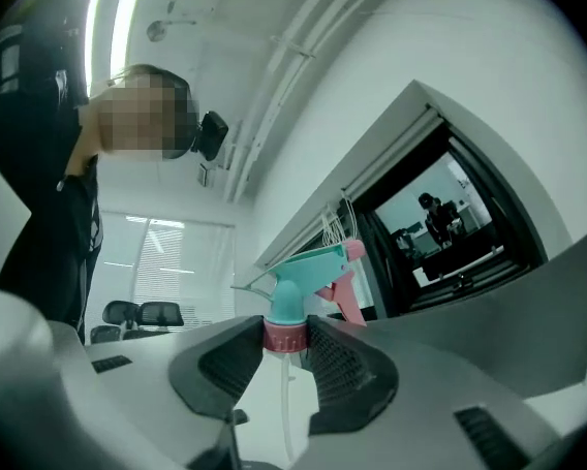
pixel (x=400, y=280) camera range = 83.5 centimetres
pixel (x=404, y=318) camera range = 30.8 centimetres
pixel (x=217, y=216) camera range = 206.3 centimetres
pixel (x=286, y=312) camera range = 9.6 centimetres
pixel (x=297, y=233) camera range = 140.3 centimetres
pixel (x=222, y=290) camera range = 165.6 centimetres
